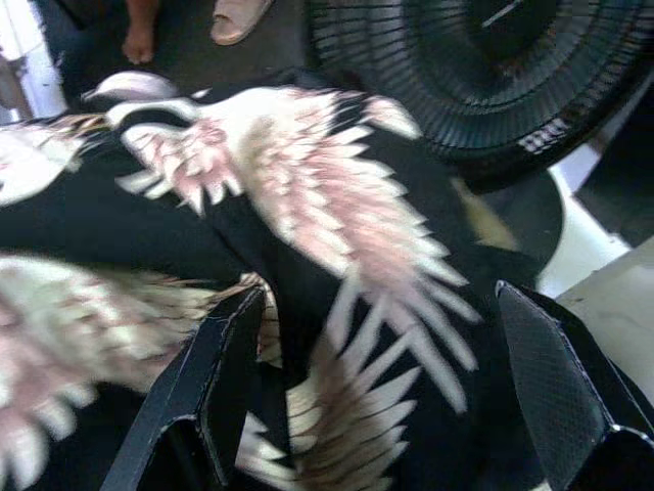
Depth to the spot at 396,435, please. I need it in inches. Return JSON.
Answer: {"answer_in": 4.7}
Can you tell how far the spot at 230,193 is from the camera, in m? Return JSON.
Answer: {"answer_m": 0.120}
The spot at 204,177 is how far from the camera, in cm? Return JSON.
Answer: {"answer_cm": 12.2}
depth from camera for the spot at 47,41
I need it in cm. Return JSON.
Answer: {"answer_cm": 106.3}
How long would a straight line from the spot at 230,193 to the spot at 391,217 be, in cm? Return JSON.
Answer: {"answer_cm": 5.2}
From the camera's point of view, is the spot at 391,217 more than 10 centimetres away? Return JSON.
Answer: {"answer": true}
